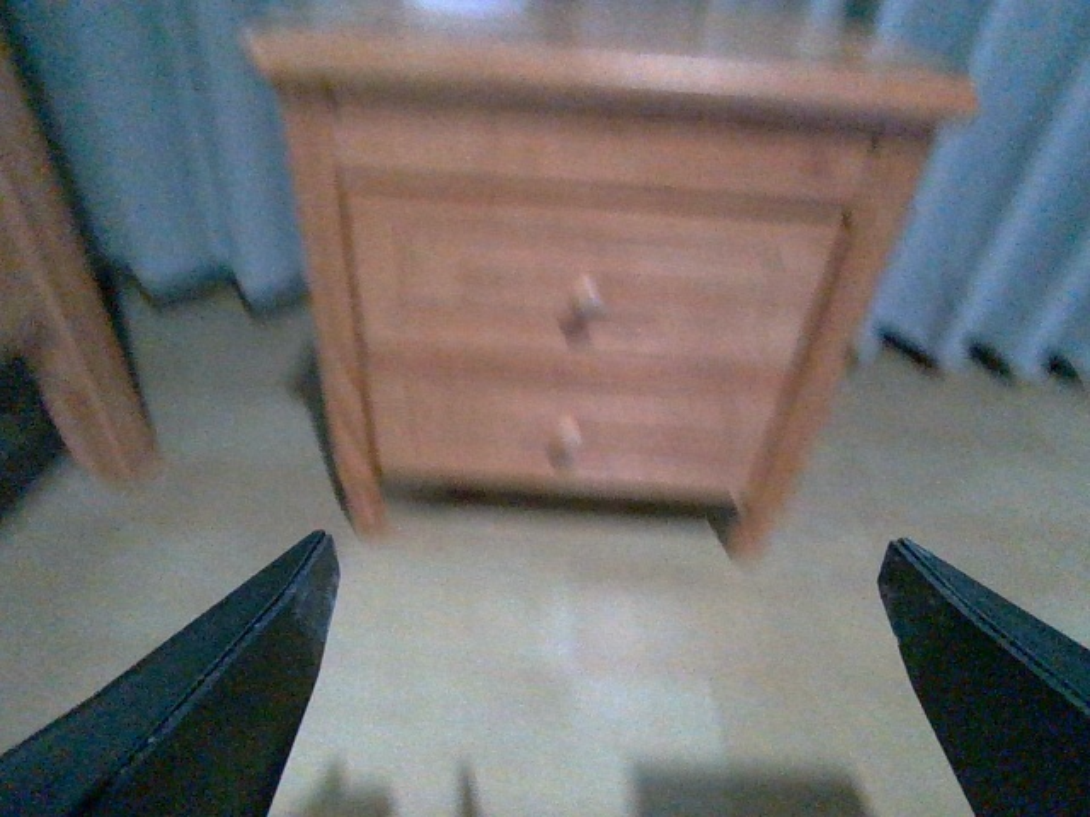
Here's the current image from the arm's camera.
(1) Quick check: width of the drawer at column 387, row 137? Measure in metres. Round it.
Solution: 0.05 m
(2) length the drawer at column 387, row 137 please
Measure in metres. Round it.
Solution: 0.37 m
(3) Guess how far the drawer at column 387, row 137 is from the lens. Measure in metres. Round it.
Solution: 0.46 m
